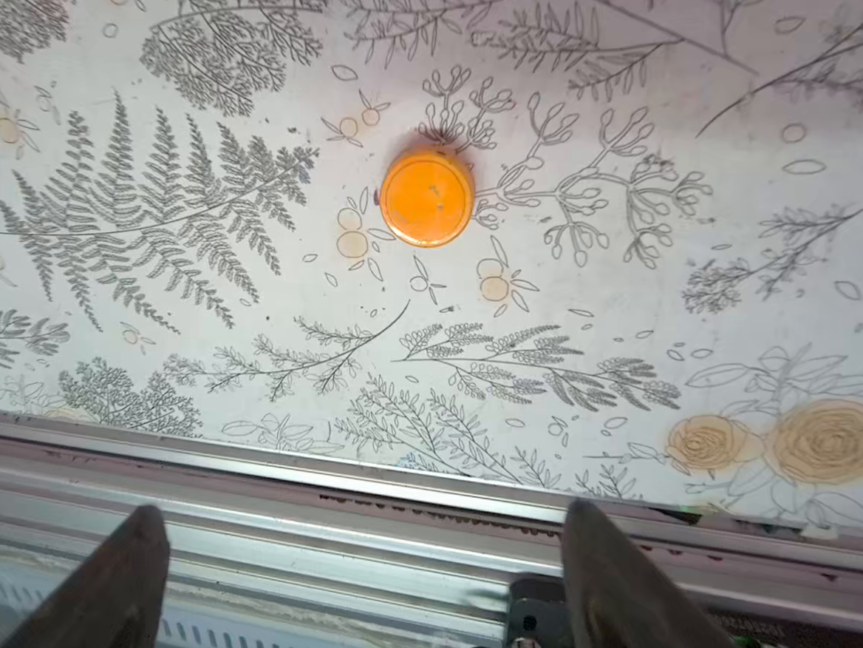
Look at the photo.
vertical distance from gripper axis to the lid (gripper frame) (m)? 0.02 metres up
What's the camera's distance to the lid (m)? 0.19 metres
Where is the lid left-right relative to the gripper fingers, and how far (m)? 0.02 metres to the right
